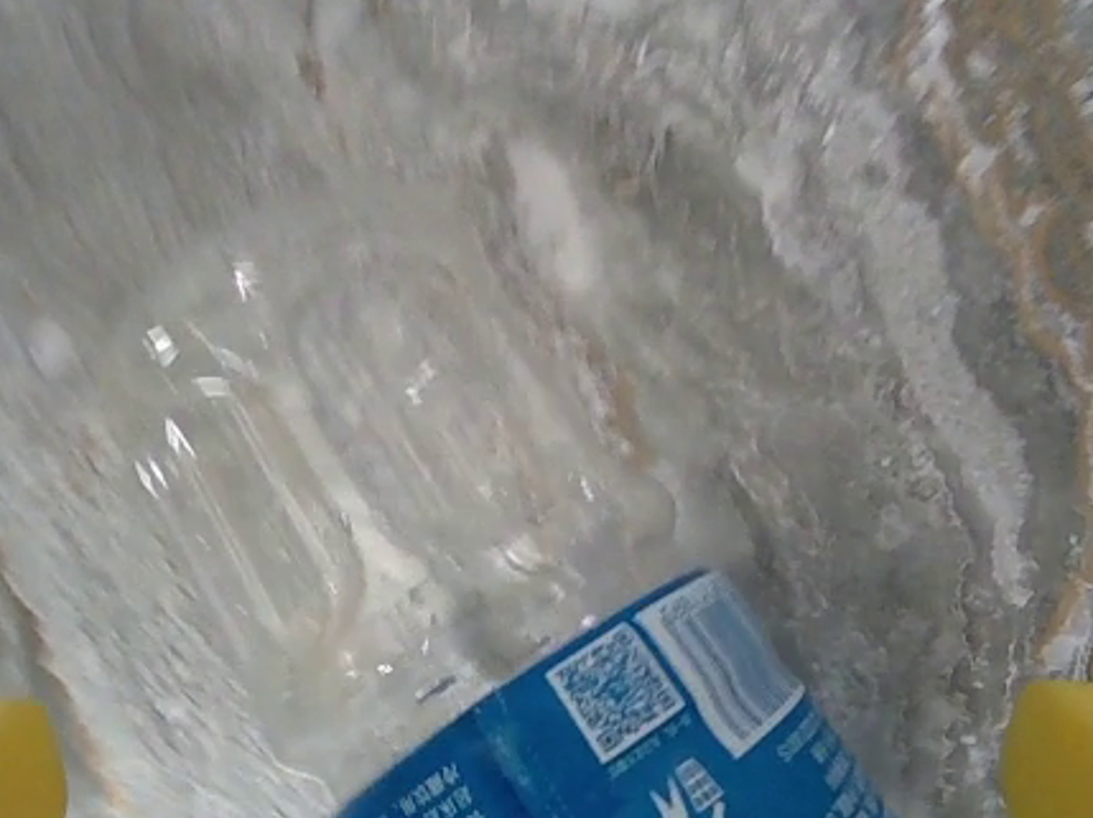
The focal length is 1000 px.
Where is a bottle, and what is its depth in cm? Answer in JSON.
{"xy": [564, 747], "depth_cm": 11.7}
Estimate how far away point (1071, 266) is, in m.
0.16
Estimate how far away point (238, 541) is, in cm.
19.2
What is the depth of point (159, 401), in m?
0.20
